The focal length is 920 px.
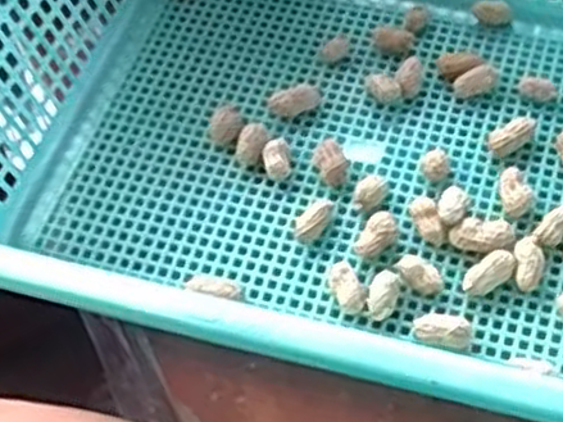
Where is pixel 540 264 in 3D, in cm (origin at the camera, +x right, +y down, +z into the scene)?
(12.4, 2.6, 42.8)

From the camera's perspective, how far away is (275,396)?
0.43 m

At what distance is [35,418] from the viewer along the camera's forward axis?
351 millimetres

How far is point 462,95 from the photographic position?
1.603 ft

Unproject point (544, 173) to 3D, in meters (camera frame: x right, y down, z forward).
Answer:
(0.136, -0.019, 0.462)

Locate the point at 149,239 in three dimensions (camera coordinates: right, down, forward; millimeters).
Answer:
(-65, 14, 482)

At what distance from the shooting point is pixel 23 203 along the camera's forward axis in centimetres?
49.6

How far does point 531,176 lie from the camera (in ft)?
1.51

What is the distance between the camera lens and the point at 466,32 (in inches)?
20.59

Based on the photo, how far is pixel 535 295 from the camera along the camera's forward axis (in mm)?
426

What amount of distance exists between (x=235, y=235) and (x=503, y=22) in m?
0.20

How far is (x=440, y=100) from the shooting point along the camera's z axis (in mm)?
491

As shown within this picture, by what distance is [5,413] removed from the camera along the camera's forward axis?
35.2 cm
